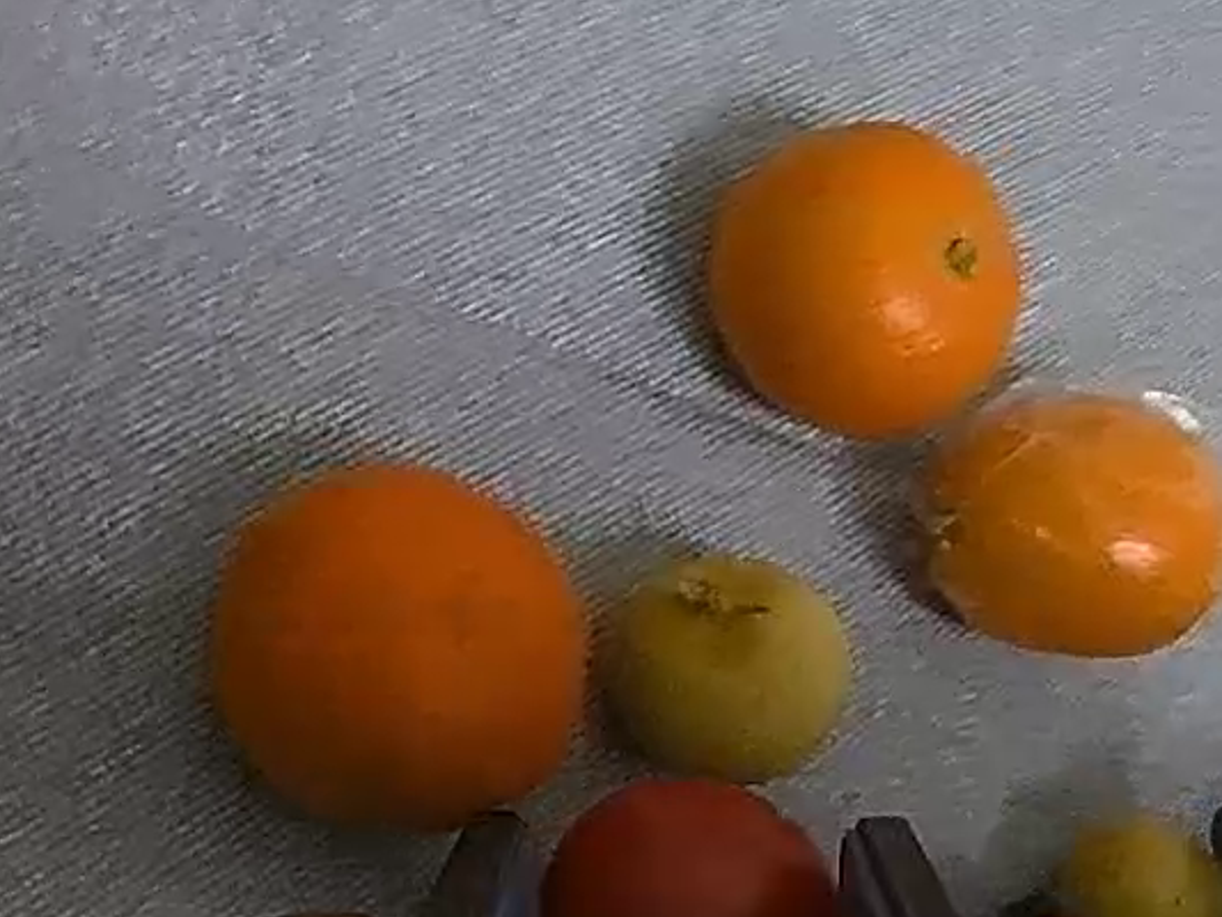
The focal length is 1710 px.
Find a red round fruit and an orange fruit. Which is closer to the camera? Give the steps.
Red round fruit: pixel (688, 902), depth ≈ 14.5 cm
Orange fruit: pixel (395, 624), depth ≈ 16.6 cm
Comparison: 14.5 < 16.6
Answer: red round fruit
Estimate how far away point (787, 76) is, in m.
0.23
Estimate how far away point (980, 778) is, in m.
0.23
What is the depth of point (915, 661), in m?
0.23
